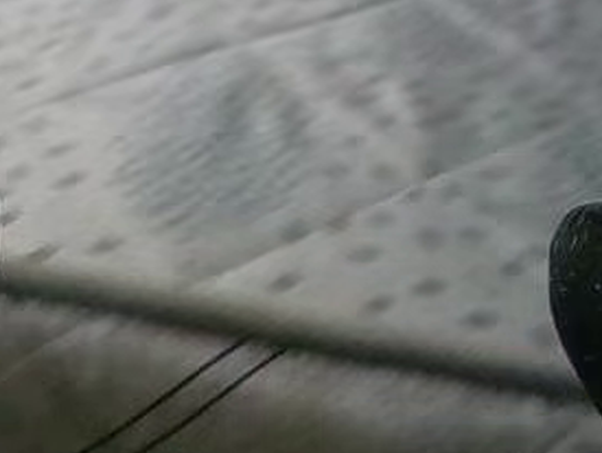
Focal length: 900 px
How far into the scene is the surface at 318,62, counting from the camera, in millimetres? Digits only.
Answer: 340
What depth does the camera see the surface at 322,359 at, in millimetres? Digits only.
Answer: 238
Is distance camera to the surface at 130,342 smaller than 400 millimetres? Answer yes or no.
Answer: yes
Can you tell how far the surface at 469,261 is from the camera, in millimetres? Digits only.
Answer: 267
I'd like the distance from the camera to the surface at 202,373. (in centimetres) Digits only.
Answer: 23.4
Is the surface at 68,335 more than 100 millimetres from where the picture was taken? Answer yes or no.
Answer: yes
